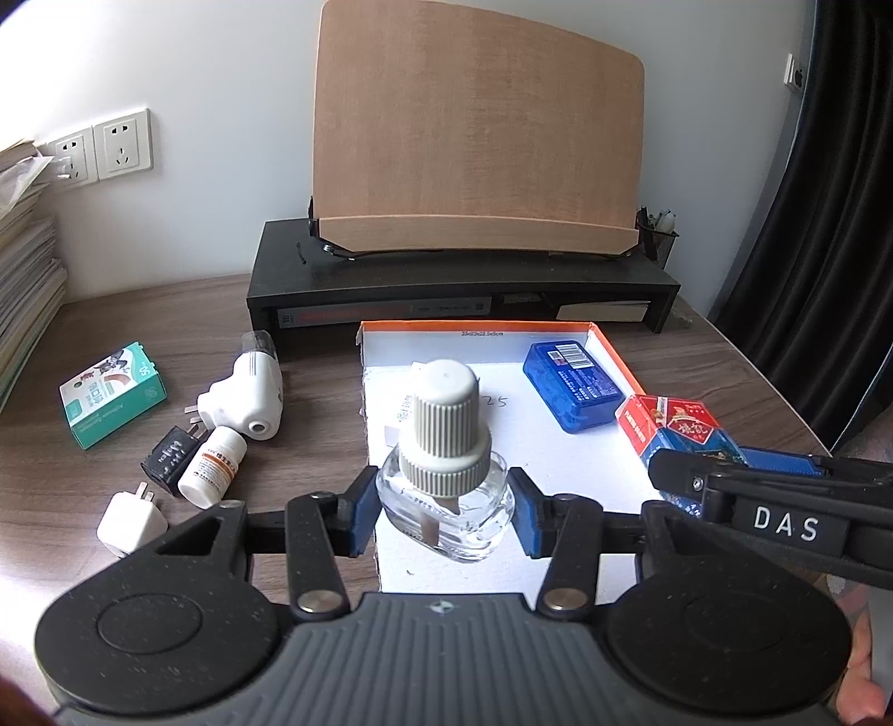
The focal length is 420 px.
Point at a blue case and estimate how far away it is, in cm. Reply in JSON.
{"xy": [572, 385], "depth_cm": 34.6}
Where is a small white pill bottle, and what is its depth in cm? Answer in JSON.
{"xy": [215, 466], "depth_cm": 24.9}
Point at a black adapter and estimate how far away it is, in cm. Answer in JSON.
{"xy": [171, 458], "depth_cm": 25.6}
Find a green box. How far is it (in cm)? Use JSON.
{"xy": [112, 393], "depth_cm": 27.8}
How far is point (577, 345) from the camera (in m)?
0.393
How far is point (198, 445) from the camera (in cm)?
27.4
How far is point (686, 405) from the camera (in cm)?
20.2
